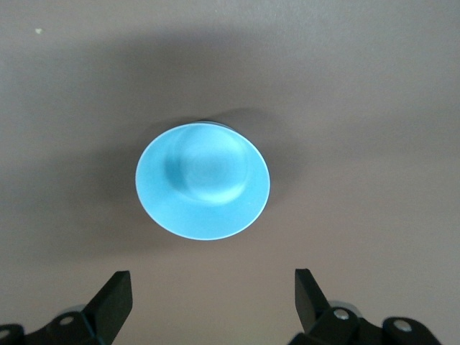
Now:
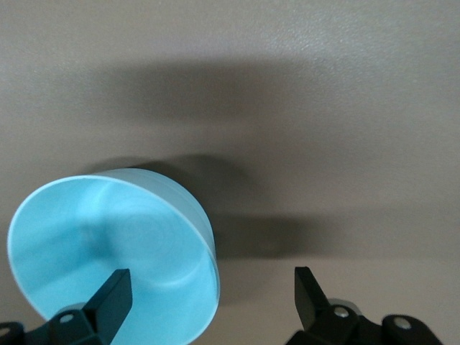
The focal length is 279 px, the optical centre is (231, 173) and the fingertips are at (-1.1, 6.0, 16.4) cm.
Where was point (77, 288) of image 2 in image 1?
[171, 209]
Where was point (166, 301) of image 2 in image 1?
[224, 209]
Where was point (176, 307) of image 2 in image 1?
[231, 212]
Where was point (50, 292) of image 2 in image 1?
[159, 212]
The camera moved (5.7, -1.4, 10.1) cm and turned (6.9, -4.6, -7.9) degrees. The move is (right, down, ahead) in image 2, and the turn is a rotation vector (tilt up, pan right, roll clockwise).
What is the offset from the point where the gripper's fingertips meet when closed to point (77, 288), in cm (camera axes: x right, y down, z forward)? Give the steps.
Same point in image 1: (171, 209)
Lens distortion: small
Without the rotation = (171, 209) rotated by (-6.9, 4.6, 7.9) degrees = (186, 236)
Parallax in x = 186 - 77 = 109 px
Pixels from centre = 186 - 231 = -45 px
Depth = (focal length * move right - pixels from centre * move ahead) / parallax = (279 * 5.7 - (-45) * 10.1) / 109 = (1590.3 - (-454.5)) / 109 = 2044.8 / 109 = 18.8 cm
Right of the camera = (x - centre x) * depth / focal length = (77 - 231) * 18.8 / 279 = -10.4 cm
Down from the camera = (y - centre y) * depth / focal length = (288 - 173) * 18.8 / 279 = 7.7 cm
From the fingertips = (right, down, depth) - fingertips = (-10.4, 7.7, 18.8) - (-1.1, 6.0, 16.4) = (-9.3, 1.7, 2.4) cm
Between the fingers? no
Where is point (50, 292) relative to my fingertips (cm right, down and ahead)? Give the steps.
Same point in image 1: (159, 212)
Lens distortion: small
Without the rotation = (159, 212) rotated by (-6.9, 4.6, 7.9) degrees = (174, 237)
Parallax in x = 174 - 50 = 124 px
Pixels from centre = 174 - 231 = -57 px
Depth = (focal length * move right - pixels from centre * move ahead) / parallax = (279 * 5.7 - (-57) * 10.1) / 124 = (1590.3 - (-575.7)) / 124 = 2166 / 124 = 17.5 cm
Right of the camera ≈ -11.5 cm
Down from the camera ≈ 7.6 cm
From the fingertips = (right, down, depth) - fingertips = (-11.5, 7.6, 17.5) - (-1.1, 6.0, 16.4) = (-10.4, 1.6, 1.1) cm
Between the fingers? no
